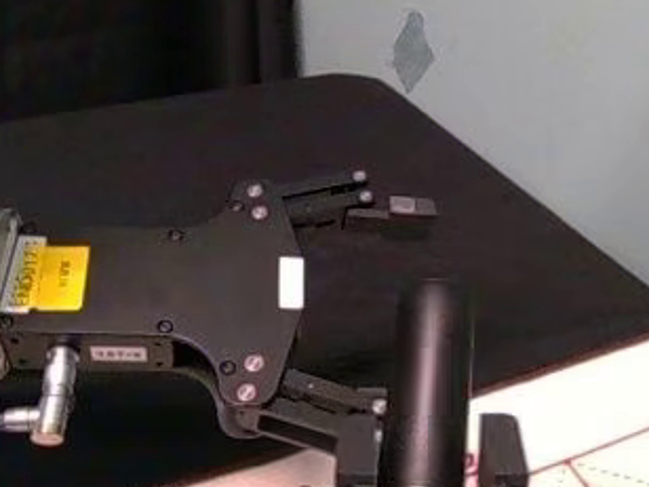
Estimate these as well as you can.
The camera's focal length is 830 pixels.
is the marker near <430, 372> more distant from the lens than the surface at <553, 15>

Nope.

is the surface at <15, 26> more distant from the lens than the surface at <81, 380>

Yep.

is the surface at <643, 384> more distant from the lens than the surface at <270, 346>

Yep.

